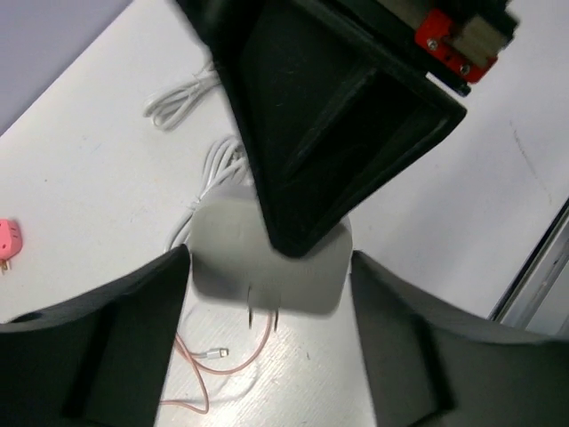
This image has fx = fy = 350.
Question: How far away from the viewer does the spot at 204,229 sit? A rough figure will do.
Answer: ~139 mm

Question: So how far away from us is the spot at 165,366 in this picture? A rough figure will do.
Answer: ~124 mm

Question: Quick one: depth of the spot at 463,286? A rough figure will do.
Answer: ~335 mm

